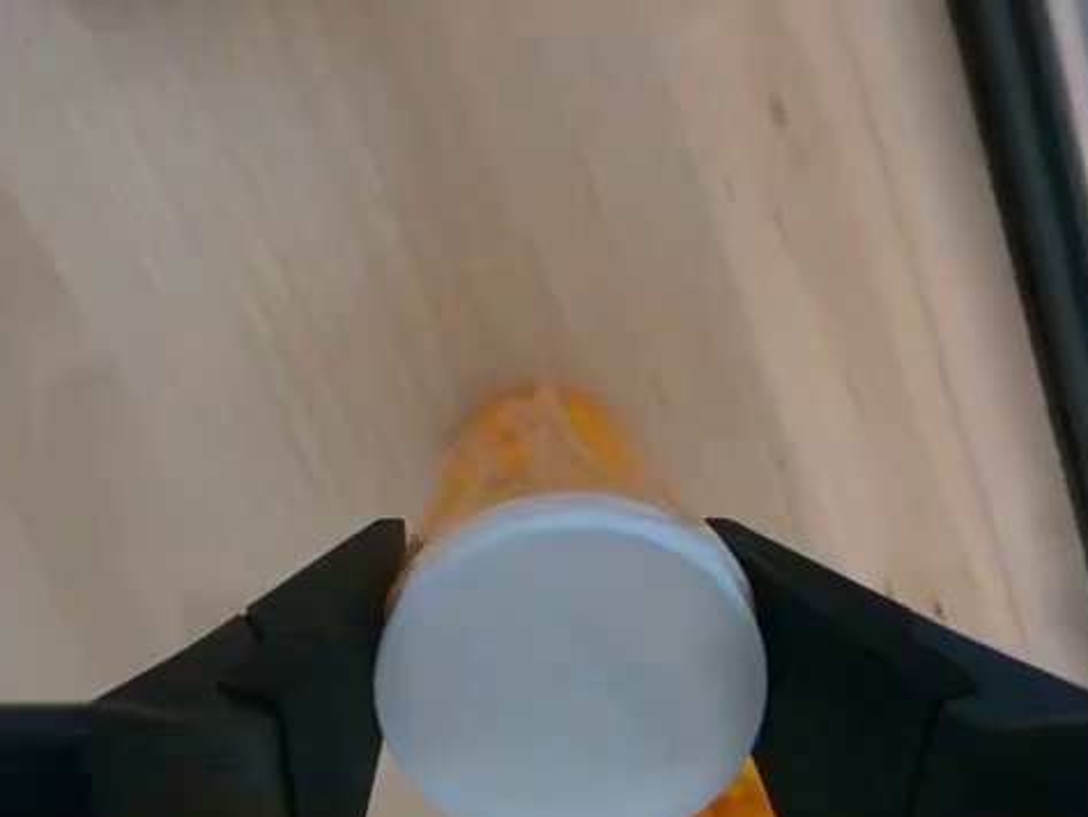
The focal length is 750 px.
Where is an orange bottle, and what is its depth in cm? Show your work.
Position in the image: (564, 634)
Edge pixels: (389, 605), (753, 605)
Span in pixels = 753 - 389 = 364 px
True span ≈ 4.0 cm
Depth = focal length * true span / span in pixels = 750 * 4.0 / 364 = 8.2 cm
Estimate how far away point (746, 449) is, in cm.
30.1
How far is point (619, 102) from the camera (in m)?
0.267
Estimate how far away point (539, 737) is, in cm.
8.4
